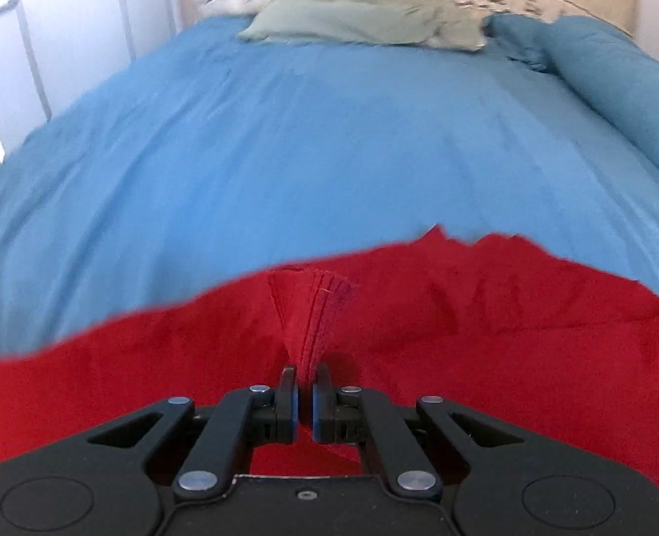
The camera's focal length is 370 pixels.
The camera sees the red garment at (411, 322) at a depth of 24.4 centimeters.
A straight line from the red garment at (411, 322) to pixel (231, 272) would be 13.9 centimeters long.
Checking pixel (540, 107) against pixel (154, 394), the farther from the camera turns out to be pixel (540, 107).
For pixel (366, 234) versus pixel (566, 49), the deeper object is pixel (566, 49).
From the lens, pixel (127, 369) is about 20.9 centimeters away.
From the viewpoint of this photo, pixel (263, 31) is 85.7 centimeters away.
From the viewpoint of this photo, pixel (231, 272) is 27.6 centimeters away.
